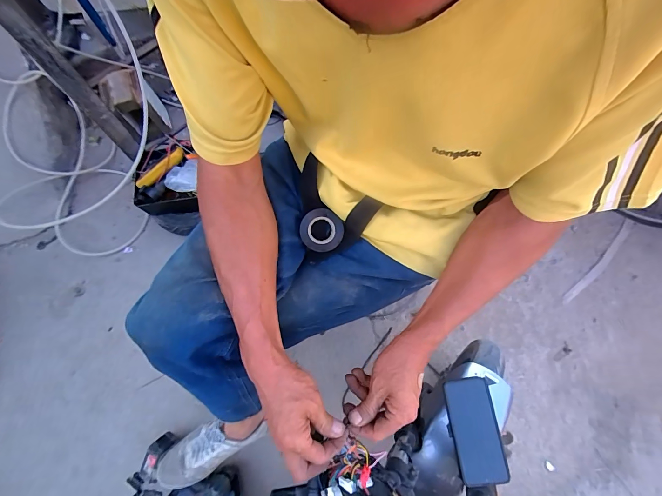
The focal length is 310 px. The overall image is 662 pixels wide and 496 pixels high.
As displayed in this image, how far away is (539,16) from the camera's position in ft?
0.56

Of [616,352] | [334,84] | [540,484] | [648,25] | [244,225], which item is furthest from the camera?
[616,352]

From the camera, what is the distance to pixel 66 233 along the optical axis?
1.07 m

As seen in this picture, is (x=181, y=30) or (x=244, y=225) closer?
(x=181, y=30)

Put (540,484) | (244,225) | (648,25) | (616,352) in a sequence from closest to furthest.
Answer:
(648,25) < (244,225) < (540,484) < (616,352)

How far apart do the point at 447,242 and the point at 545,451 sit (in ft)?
2.73

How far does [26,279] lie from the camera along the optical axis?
104.9 cm

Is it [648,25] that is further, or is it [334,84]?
[334,84]

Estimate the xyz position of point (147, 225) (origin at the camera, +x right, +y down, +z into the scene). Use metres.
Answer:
(-0.646, -0.078, 1.107)

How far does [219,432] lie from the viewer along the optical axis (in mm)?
682

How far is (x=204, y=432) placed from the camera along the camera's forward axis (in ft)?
2.33

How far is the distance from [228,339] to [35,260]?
1092 mm

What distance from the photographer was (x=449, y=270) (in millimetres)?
417

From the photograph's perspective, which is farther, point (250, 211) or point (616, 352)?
point (616, 352)

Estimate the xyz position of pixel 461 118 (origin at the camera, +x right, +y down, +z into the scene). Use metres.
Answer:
(0.102, -0.101, 0.246)

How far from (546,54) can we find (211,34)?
26.9cm

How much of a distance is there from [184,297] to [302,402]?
0.19m

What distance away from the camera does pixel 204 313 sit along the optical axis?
0.40m

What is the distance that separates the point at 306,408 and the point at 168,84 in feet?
4.59

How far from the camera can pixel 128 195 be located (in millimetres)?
1154

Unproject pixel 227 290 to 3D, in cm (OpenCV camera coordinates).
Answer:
(-12.4, 5.1, 37.9)

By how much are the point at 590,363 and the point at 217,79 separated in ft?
3.95

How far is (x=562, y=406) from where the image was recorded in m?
0.90
